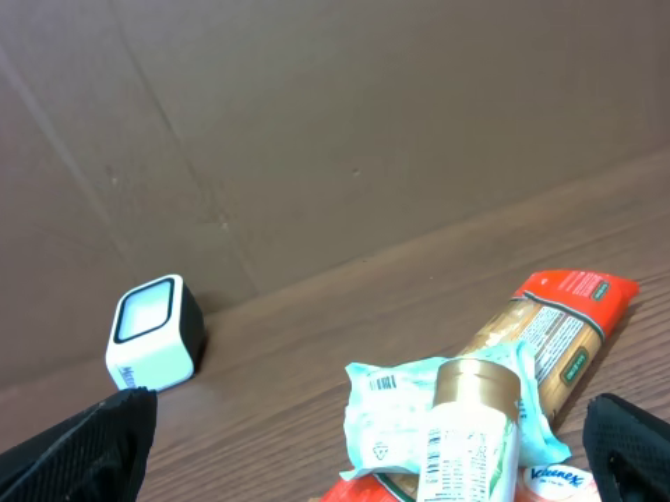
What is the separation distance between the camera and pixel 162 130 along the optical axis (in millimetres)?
583

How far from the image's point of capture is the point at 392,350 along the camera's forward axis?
42.9 cm

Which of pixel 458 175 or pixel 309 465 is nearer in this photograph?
pixel 309 465

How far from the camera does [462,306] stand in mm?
446

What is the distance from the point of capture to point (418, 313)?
46.8cm

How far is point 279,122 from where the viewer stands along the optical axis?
0.58 m

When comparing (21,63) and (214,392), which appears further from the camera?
(21,63)

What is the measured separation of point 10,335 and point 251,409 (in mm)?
483

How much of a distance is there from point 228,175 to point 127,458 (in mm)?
544

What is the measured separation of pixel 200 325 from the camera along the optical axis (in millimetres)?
598

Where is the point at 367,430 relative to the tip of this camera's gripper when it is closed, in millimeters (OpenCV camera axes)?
(13, 76, 183)

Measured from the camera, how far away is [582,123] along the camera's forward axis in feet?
1.89

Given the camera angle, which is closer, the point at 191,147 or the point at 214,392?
the point at 214,392

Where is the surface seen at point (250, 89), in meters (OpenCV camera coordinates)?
(-0.102, -0.198, 0.563)

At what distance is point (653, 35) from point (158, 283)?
2.291ft

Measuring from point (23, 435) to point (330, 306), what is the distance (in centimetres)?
40.0

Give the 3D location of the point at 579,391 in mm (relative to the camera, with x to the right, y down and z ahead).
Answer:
(171, 98, 302)

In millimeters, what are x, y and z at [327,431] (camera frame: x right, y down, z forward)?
(-5, 146, 368)

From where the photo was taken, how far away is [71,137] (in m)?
0.59

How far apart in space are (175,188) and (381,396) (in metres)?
0.44

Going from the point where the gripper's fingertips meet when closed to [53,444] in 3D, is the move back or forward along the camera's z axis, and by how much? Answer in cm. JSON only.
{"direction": "back", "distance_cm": 2.3}

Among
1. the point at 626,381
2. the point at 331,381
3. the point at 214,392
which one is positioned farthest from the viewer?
the point at 214,392

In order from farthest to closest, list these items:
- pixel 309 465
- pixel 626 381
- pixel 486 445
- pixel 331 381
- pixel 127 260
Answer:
pixel 127 260
pixel 331 381
pixel 309 465
pixel 626 381
pixel 486 445

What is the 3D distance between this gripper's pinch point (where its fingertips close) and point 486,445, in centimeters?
14.2

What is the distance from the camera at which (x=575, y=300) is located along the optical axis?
1.095 ft

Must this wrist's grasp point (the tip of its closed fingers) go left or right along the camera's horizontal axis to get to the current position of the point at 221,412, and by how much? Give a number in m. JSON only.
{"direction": "left", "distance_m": 0.117}

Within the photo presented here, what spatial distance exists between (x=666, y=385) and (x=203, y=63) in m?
0.56
